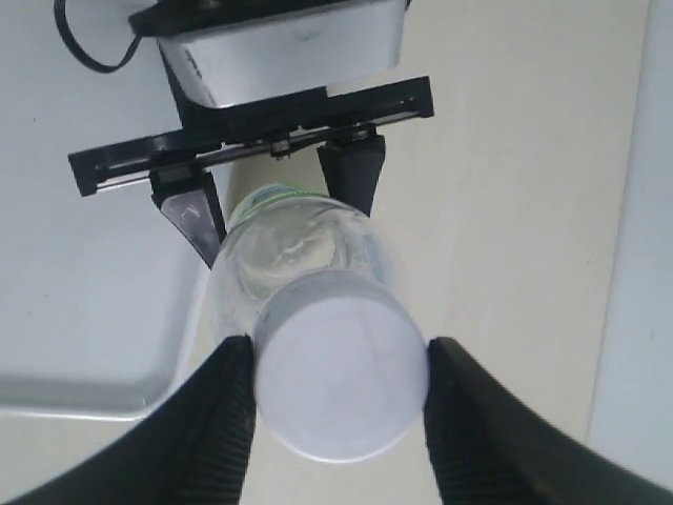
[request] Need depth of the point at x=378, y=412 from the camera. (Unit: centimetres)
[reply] ~8.4 centimetres.
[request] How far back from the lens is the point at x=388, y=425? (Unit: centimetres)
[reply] ~8.0 centimetres.
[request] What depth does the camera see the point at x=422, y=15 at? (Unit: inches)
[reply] ~13.7 inches.
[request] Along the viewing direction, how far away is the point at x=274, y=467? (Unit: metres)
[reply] ~0.069 metres.
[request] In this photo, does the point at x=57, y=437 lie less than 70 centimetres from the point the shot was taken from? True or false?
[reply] True.
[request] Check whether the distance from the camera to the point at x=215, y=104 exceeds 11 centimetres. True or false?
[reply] True.
